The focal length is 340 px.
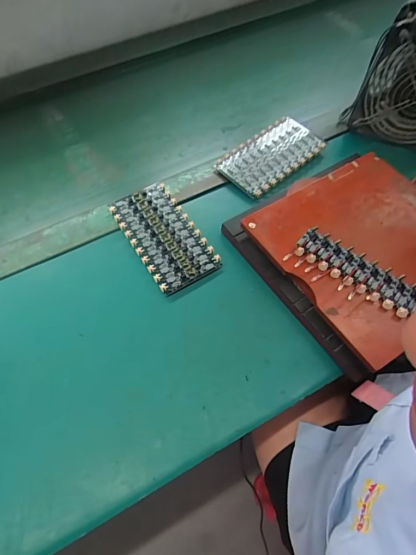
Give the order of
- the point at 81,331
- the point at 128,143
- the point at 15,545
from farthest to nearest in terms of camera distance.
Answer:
the point at 128,143, the point at 81,331, the point at 15,545

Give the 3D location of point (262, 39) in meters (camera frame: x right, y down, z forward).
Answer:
(0.106, -0.472, 0.757)

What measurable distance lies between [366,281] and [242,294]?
13.9 centimetres

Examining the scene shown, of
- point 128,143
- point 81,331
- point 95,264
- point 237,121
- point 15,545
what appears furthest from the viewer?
point 237,121

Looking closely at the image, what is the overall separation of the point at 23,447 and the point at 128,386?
0.401 ft

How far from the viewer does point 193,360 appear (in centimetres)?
38.0

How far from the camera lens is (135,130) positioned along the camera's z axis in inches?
23.04

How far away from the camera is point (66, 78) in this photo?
64.0 cm

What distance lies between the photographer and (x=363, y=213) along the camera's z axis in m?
0.46

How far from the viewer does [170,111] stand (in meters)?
0.61

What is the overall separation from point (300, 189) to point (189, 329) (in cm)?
24.2

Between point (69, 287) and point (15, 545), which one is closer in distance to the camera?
point (15, 545)

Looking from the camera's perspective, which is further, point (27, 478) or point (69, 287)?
point (69, 287)

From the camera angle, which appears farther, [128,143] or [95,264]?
[128,143]

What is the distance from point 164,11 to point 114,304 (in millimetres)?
694

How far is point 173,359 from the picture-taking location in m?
0.38

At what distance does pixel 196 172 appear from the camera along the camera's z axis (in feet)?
1.75

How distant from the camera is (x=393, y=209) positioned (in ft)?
1.53

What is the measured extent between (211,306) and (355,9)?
2.547ft

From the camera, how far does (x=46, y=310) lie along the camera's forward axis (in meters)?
0.40

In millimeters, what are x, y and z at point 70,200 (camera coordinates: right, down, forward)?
(-200, -109, 491)

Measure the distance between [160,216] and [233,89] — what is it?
34.4cm

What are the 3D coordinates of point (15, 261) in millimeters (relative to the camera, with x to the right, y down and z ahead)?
(-252, -20, 429)
